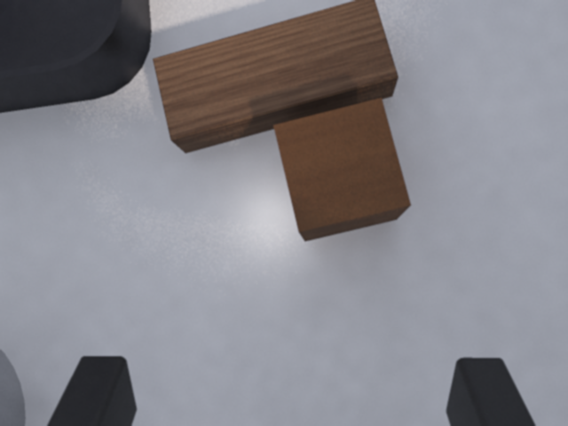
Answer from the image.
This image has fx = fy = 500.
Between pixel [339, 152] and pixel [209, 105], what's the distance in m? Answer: 0.05 metres.
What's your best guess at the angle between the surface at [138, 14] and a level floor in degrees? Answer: 90°.
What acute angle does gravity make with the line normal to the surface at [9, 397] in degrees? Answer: 90°.
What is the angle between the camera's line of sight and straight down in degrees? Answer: 10°.
